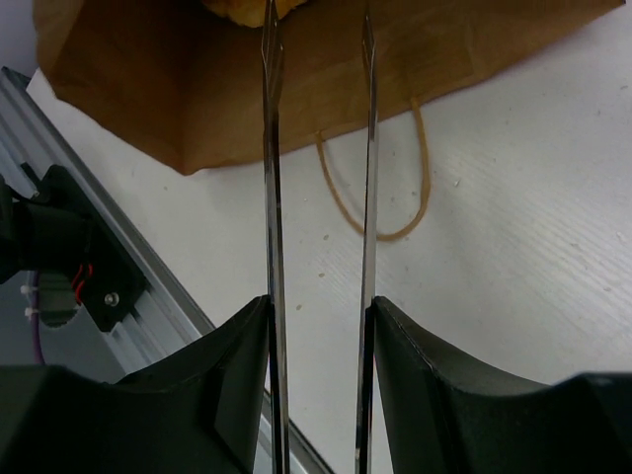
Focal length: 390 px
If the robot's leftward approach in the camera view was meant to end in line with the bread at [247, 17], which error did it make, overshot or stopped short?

Stopped short.

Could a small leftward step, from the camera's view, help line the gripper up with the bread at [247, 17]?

Yes.

